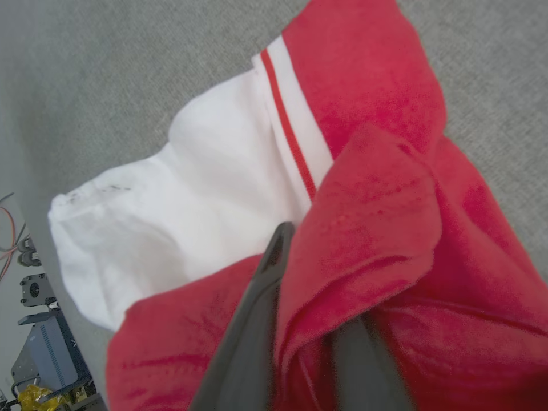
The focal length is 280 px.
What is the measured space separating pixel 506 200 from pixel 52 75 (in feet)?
0.883

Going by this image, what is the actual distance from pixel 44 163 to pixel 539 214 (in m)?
0.272

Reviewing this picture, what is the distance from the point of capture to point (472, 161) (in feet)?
0.301

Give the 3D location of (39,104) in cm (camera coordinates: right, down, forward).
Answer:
(-16.8, -7.2, 20.3)

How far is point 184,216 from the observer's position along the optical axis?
0.399 ft

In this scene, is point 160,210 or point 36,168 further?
point 36,168

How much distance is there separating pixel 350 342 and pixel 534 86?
104mm

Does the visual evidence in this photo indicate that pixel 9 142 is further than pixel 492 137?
Yes

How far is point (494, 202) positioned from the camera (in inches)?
3.34

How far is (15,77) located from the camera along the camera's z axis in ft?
0.734

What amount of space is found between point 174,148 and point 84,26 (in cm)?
13.6

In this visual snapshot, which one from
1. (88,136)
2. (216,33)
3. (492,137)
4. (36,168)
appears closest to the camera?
(492,137)

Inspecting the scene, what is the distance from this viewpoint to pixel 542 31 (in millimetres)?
87

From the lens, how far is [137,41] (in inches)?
6.27

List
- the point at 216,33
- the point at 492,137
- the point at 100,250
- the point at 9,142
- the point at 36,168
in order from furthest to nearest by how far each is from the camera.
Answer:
the point at 9,142 > the point at 36,168 > the point at 216,33 > the point at 100,250 > the point at 492,137

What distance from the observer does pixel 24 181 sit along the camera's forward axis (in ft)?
0.697

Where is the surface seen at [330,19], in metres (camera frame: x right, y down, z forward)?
(0.020, -0.065, 0.096)

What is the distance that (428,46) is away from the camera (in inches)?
3.94

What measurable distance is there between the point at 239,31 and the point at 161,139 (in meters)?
0.065

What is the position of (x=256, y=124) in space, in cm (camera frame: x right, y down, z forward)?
(-0.7, -3.0, 10.6)

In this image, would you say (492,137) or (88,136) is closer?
(492,137)

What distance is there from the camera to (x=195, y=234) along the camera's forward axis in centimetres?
11.9

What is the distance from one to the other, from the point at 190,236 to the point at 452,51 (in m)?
0.125
